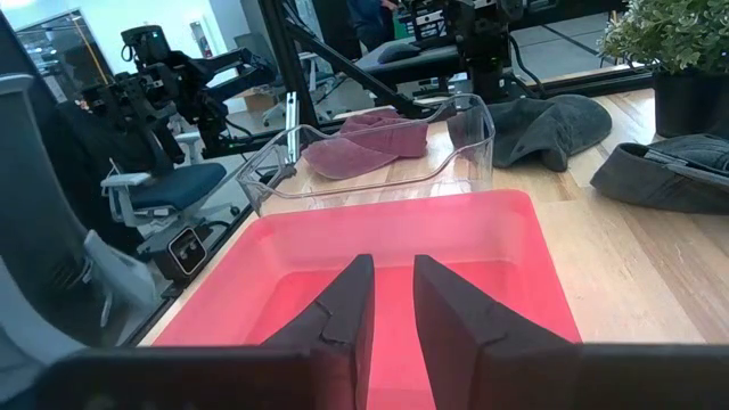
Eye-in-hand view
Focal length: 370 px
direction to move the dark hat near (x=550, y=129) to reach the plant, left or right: right
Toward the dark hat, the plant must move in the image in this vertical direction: down.
